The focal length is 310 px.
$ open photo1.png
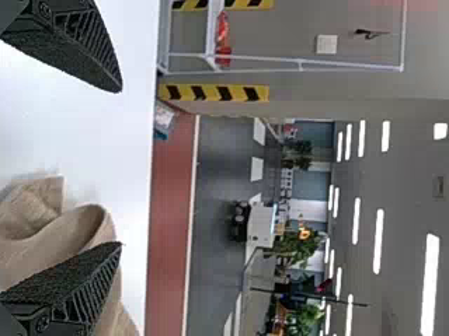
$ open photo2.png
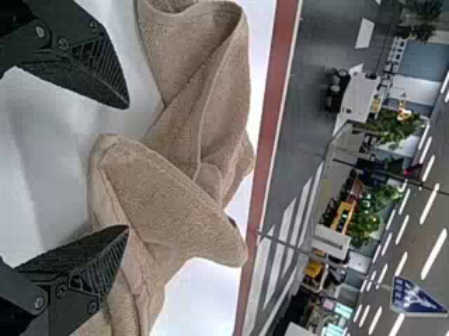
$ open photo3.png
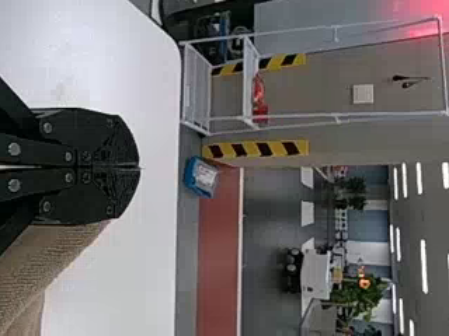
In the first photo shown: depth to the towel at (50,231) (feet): 1
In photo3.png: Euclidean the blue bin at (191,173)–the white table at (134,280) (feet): 5
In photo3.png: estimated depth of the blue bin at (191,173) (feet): 7
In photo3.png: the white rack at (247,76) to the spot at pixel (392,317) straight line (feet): 42
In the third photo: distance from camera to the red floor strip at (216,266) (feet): 8
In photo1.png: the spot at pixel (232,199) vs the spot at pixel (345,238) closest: spot at pixel (232,199)
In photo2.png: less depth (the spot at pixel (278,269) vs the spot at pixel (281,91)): spot at pixel (281,91)
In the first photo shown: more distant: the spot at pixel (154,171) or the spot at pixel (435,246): spot at pixel (435,246)
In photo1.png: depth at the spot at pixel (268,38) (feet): 7
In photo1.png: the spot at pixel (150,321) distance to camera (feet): 8
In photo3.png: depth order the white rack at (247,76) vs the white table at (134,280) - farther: white rack
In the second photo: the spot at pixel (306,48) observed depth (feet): 10
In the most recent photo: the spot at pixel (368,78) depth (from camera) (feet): 6
